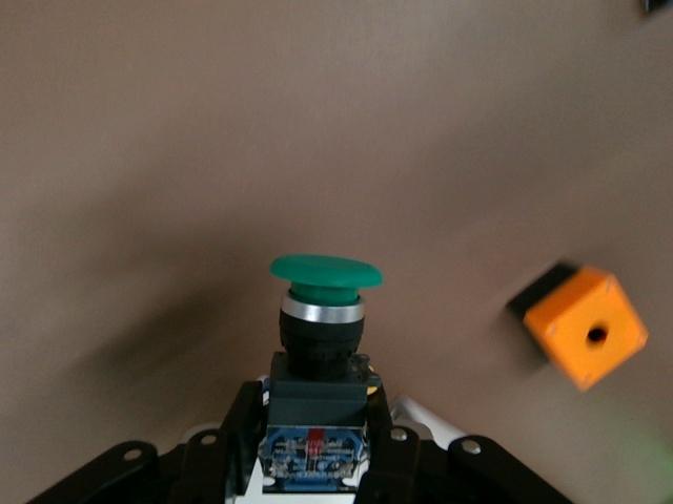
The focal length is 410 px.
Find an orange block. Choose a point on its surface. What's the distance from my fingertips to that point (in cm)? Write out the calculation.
Where the fingertips would meet: at (312, 401), depth ~ 16.4 cm
Orange block: at (587, 329), depth ~ 34.6 cm
Forward = object depth - fingertip depth = 34.6 - 16.4 = 18.2 cm
Right of the fingertips ~ 22.4 cm
Down from the fingertips ~ 0.5 cm
Distance = sqrt(forward**2 + right**2 + down**2) = sqrt(18.2**2 + 22.4**2 + 0.5**2) = 28.9 cm
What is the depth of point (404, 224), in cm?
36.4
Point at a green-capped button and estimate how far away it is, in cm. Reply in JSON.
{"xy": [321, 347], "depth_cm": 12.7}
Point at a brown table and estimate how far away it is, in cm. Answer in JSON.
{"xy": [262, 126], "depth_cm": 32.7}
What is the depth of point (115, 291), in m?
0.34
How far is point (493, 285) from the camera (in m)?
0.39
